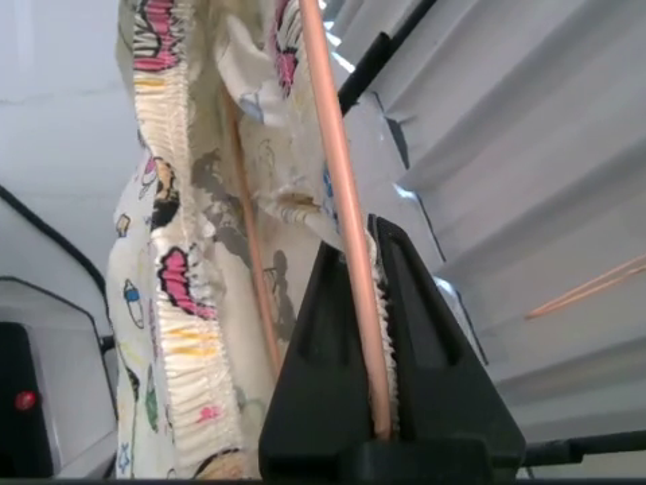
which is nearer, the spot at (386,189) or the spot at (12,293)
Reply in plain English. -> The spot at (12,293), by the look of it.
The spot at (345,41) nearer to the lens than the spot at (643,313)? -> No
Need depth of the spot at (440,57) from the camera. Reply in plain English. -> Its depth is about 165 cm.
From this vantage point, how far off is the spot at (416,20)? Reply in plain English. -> It's about 169 cm away.
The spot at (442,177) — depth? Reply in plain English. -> 168 cm from the camera.
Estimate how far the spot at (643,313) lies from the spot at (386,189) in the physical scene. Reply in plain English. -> That's roughly 95 cm.
